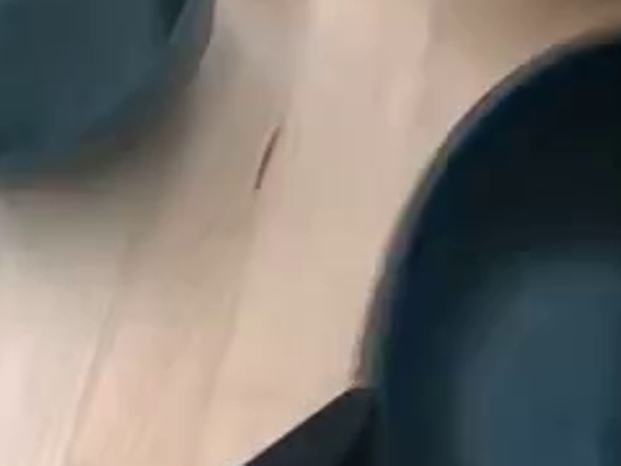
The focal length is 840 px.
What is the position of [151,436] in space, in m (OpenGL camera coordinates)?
(-0.055, -0.072, -0.300)

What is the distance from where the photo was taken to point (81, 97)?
1.076 ft

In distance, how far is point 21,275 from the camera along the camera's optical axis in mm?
326

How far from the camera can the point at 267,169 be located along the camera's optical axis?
0.326 meters

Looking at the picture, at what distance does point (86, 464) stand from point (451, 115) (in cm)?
18.4

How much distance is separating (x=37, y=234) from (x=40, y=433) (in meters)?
0.074

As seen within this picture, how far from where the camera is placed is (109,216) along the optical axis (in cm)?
32.8

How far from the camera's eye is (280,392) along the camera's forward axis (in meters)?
0.298

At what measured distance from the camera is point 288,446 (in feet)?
0.285

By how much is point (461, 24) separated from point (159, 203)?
0.137 m

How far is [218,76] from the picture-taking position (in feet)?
1.118

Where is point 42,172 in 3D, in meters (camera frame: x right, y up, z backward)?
(-0.078, 0.017, -0.268)

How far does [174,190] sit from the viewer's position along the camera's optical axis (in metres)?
0.328

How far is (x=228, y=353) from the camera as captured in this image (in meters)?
0.305

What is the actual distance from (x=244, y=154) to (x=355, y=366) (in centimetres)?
9.3

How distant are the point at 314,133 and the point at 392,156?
3.1 centimetres

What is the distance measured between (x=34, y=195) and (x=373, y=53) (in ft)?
0.459

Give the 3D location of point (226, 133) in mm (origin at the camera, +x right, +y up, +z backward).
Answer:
(-30, 37, -333)
